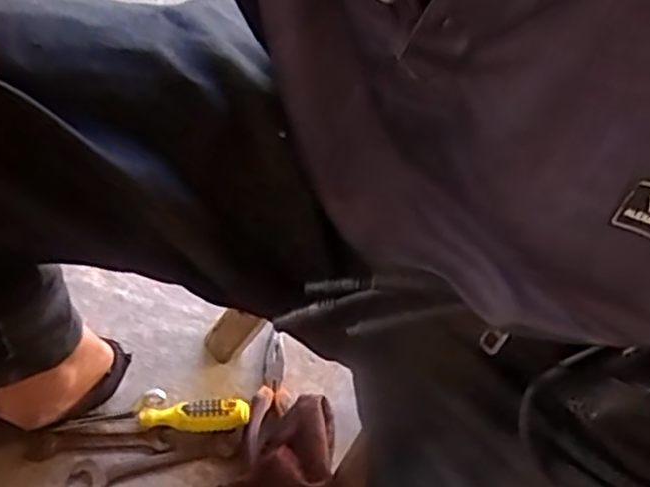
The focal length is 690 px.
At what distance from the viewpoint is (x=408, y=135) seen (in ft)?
0.941

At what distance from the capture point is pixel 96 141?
0.332 metres

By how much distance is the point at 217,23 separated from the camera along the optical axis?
386mm

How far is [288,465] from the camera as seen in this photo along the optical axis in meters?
0.648

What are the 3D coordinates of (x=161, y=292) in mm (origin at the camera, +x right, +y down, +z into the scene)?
(-188, 57, 786)

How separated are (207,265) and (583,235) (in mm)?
217

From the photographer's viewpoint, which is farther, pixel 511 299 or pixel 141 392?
pixel 141 392

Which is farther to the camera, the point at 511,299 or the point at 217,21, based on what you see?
the point at 217,21

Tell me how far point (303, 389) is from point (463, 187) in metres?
0.526

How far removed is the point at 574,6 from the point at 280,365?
1.989 feet

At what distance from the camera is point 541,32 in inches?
8.26

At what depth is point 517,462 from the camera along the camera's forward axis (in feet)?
1.109

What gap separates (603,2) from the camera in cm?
19.2

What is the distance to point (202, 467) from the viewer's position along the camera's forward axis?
0.693 m

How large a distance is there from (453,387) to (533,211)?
137mm

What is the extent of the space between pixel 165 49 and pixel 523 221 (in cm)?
20.4

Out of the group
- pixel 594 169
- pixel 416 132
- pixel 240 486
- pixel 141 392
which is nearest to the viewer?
pixel 594 169

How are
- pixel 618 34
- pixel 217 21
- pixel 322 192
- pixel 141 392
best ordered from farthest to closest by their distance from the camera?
pixel 141 392, pixel 217 21, pixel 322 192, pixel 618 34

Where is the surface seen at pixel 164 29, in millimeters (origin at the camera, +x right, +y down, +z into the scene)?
(-85, -113, 363)

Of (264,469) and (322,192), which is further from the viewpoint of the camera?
(264,469)

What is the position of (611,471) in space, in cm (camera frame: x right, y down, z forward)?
(13.8, 11.0, 34.0)

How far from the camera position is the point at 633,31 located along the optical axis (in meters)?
0.193

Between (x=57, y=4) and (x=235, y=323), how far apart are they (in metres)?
0.423
